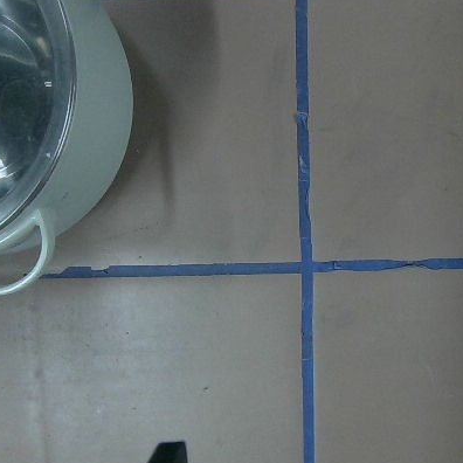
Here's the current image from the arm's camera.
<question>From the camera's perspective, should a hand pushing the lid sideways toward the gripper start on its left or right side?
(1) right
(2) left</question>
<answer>2</answer>
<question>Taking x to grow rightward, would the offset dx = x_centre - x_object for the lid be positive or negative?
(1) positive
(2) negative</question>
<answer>1</answer>
